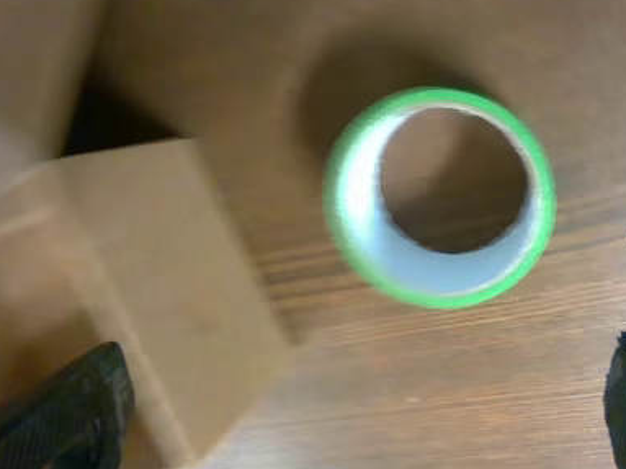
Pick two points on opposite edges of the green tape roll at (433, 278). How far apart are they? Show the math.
True size ~ 8.9 cm
Edge pixels: (440, 89), (440, 308)
Size in pixels = 308 - 89 = 219 px
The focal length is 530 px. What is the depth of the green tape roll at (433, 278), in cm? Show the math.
Distance = focal length * true size / size in pixels = 530 * 8.9 / 219 = 21.5 cm
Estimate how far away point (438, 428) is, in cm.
28.5
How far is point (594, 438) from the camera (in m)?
0.263
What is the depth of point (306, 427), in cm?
30.6
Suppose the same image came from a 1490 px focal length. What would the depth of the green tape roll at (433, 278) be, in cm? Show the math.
Distance = focal length * true size / size in pixels = 1490 * 8.9 / 219 = 60.6 cm
